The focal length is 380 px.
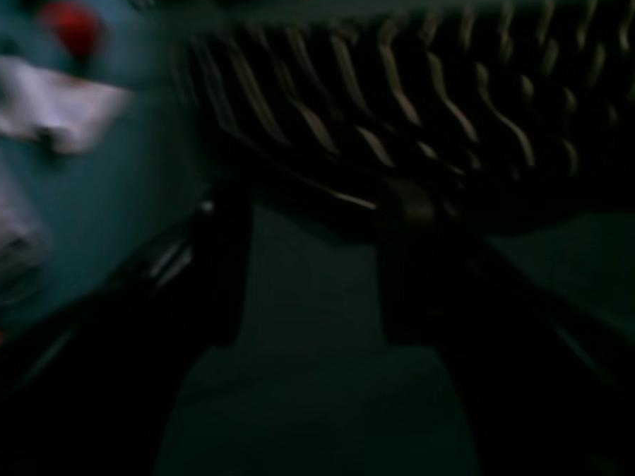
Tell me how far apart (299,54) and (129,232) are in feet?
0.565

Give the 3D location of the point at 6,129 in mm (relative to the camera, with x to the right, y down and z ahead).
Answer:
(-256, -89, 320)

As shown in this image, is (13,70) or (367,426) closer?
(367,426)

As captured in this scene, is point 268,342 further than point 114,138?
No

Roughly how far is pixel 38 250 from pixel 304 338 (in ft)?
0.617

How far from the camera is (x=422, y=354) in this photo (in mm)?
228

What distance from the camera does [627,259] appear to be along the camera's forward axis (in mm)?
242

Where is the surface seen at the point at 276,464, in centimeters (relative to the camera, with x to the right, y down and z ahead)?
(-2.2, 12.4, 20.8)

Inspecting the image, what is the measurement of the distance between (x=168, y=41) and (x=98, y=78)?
0.070 metres

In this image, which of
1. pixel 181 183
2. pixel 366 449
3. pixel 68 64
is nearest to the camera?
pixel 366 449

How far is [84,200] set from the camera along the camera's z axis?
0.287 meters

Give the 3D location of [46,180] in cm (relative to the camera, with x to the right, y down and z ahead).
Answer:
(-20.7, -4.4, 29.7)

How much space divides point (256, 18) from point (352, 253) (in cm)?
24.9

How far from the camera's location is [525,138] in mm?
233

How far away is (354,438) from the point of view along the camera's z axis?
212 mm

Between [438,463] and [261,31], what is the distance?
30.4cm

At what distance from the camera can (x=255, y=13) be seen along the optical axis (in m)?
0.360

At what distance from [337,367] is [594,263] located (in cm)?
17.9

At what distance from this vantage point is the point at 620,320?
0.744ft

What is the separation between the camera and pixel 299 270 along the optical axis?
254 mm

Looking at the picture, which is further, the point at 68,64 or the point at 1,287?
the point at 68,64

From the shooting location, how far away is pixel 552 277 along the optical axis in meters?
0.240

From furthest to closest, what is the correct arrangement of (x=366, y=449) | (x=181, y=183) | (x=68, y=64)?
(x=68, y=64) > (x=181, y=183) > (x=366, y=449)
